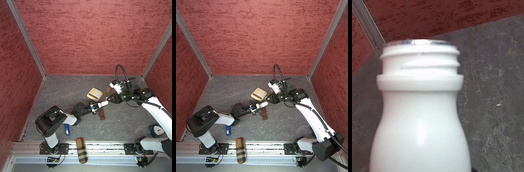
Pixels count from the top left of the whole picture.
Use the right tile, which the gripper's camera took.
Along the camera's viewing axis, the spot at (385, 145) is 3.0 in out.
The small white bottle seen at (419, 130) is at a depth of 2.9 in.
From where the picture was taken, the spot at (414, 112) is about 2.9 in away.
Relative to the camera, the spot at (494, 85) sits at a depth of 16.1 in.
